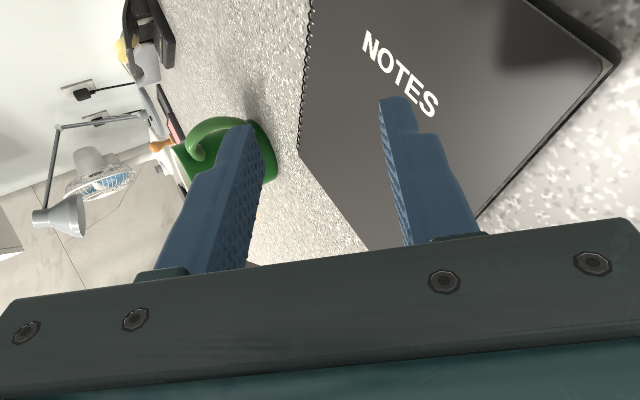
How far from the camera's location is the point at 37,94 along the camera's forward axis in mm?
1063

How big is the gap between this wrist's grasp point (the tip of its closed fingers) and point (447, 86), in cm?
6.3

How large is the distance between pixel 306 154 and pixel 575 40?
0.758 feet

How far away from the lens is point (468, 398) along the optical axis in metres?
0.045

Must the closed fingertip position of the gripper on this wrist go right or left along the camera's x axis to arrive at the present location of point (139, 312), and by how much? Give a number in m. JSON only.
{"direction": "left", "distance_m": 0.030}

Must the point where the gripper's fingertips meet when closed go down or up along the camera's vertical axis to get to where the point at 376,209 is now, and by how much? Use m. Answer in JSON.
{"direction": "down", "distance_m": 0.031}

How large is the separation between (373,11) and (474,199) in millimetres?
101

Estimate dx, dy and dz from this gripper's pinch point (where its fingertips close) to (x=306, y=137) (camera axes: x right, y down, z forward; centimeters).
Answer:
(-1.1, -2.5, 16.7)

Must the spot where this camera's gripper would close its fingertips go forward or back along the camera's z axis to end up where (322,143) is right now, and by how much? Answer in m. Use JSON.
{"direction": "forward", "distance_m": 0.147}

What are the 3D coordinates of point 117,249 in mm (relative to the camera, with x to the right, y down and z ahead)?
(-1063, 260, 2075)

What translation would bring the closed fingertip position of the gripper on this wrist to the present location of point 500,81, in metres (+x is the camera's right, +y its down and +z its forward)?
(0.067, -0.019, -0.004)

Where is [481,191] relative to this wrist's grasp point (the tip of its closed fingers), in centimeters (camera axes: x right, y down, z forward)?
(7.3, 2.1, 2.8)

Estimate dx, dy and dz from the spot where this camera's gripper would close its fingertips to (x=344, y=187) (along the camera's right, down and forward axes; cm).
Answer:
(1.9, 1.6, 14.7)

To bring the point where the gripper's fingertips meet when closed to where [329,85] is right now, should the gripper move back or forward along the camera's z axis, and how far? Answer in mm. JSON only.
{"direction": "forward", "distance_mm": 102}

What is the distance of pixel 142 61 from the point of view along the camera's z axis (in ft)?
2.596

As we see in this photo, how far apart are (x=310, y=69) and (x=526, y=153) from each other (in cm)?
15.9

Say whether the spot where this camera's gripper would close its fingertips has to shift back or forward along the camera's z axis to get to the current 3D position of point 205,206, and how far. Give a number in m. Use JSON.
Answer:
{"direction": "back", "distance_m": 0.041}

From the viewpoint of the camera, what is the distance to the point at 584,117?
138mm

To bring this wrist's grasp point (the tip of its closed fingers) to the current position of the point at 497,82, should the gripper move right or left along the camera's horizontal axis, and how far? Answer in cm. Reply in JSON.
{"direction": "right", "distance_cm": 6.7}

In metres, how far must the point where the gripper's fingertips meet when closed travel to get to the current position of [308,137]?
0.166
